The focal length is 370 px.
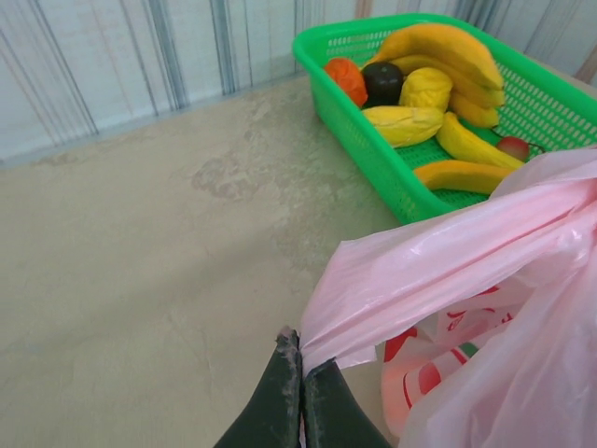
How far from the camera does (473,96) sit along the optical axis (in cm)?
45.4

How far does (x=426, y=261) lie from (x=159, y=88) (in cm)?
53.2

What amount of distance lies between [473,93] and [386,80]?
0.11 m

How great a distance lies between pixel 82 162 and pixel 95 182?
0.04 meters

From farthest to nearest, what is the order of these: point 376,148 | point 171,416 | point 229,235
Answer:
point 229,235
point 376,148
point 171,416

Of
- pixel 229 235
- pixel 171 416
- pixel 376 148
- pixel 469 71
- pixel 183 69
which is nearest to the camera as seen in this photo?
pixel 171 416

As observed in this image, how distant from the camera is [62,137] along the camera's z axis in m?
0.49

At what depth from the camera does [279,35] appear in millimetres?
575

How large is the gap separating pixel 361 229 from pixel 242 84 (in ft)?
1.14

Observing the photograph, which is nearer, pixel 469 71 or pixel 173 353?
pixel 173 353

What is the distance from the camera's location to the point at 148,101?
52.9 cm

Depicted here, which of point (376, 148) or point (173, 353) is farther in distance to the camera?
point (376, 148)

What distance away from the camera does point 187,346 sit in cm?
30.4

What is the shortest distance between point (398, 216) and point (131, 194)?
0.980 ft

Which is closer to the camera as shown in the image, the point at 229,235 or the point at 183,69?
the point at 229,235

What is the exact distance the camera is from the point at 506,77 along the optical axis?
46.0 centimetres

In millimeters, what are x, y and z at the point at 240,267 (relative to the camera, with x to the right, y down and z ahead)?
(-53, 45, 357)

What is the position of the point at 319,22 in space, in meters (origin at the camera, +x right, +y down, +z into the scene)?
(0.041, -0.330, 0.600)

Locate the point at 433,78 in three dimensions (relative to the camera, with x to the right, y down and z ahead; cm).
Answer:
(17.9, -18.4, 46.6)

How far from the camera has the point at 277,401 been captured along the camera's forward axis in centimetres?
6.3

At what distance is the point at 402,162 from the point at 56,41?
1.378ft

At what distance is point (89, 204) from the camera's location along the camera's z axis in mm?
404

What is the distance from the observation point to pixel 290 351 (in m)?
0.08
